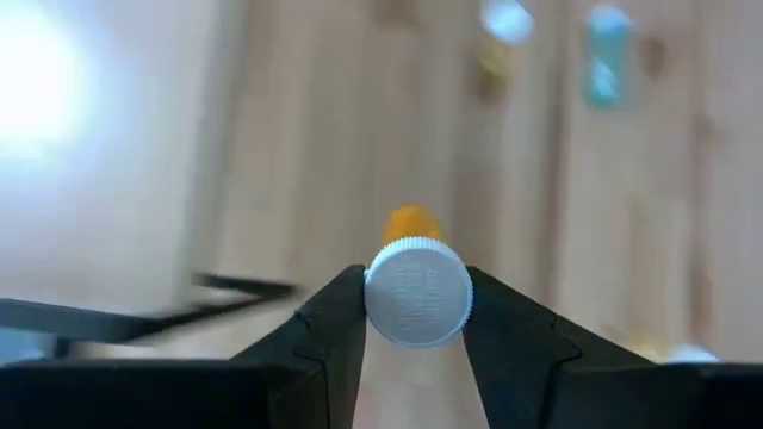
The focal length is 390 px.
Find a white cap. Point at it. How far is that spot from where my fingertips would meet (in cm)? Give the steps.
Where the fingertips would meet: at (419, 285), depth ≈ 11.0 cm
White cap: at (420, 292), depth ≈ 8.9 cm
Ahead = object depth − fingertip depth = 8.9 − 11.0 = -2.1 cm
Right of the fingertips ≈ -0.2 cm
Down from the fingertips ≈ -0.2 cm
Straight-line distance = √(ahead² + right² + down²) = √((-2.1)² + (-0.2)² + (-0.2)²) = 2.1 cm
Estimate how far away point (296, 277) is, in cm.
32.2
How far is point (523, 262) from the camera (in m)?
0.295
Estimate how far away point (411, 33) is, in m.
0.334
